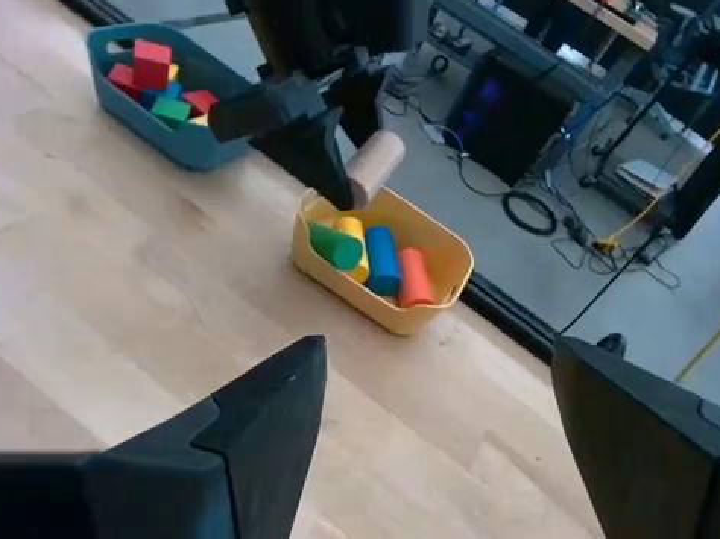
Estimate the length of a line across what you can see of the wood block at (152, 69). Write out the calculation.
Physical size ~ 4.0 cm
Edges: (152, 43), (152, 88)
Size in the image = 88 - 43 = 45 px
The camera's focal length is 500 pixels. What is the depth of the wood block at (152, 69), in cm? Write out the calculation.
Distance = focal length * physical size / size in the image = 500 * 4.0 / 45 = 44.4 cm
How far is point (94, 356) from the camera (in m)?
0.317
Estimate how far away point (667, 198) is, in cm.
267.4
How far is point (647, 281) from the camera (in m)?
2.375
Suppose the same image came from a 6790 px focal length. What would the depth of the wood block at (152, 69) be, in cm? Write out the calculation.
Distance = focal length * physical size / size in the image = 6790 * 4.0 / 45 = 603.6 cm
